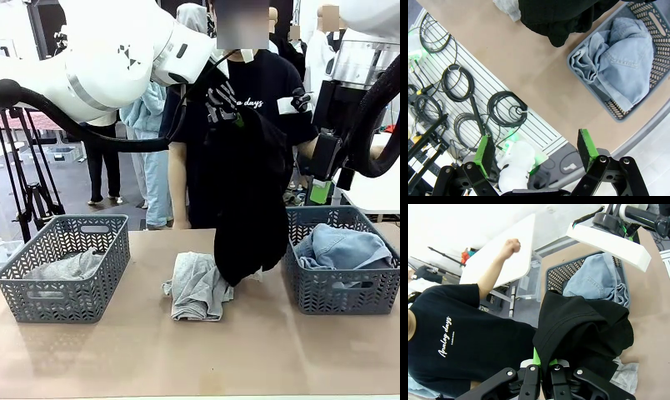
Along the viewing direction, how far away is the denim garment at (625, 61)?
0.292 m
Tell me how far into the scene pixel (431, 51) sits, measured from the camera.
0.563 m
Quick check: how far is the denim garment at (625, 61) from pixel (546, 158)?
0.582 m
What depth would a depth sensor at the camera report for pixel (611, 150)?
0.523 m
